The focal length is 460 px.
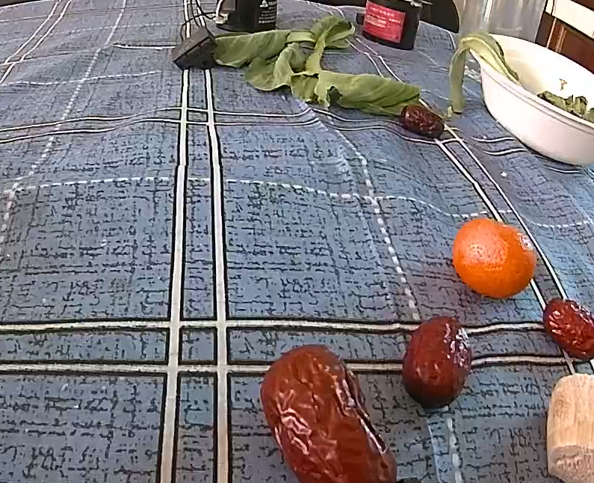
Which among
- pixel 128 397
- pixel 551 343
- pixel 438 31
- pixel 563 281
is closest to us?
pixel 128 397

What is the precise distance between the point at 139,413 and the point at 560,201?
0.857ft

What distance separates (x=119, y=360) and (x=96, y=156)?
0.381 feet

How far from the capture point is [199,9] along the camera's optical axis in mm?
456

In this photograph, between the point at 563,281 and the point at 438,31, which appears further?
the point at 438,31

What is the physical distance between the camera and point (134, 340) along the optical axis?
130mm

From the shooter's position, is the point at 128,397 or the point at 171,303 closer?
the point at 128,397

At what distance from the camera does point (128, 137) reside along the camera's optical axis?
0.713 feet

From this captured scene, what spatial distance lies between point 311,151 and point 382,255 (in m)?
0.073

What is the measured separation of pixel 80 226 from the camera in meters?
0.163

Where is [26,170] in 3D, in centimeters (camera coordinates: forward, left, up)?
(18.7, 12.2, 3.9)

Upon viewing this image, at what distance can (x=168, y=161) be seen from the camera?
0.203 metres

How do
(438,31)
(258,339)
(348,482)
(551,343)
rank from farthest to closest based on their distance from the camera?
(438,31) → (551,343) → (258,339) → (348,482)

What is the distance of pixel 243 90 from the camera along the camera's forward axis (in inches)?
11.12

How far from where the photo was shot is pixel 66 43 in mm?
347

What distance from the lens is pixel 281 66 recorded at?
0.967 ft

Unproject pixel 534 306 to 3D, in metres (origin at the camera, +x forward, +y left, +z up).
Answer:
(0.178, -0.103, -0.021)

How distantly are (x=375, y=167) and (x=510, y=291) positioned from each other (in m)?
0.092

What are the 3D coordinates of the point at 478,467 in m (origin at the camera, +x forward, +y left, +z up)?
(0.119, -0.058, -0.063)

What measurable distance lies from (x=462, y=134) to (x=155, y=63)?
21.6cm

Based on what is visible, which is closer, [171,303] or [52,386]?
[52,386]

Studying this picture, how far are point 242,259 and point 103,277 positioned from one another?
49 millimetres

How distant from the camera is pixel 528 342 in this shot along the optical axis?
0.530 ft
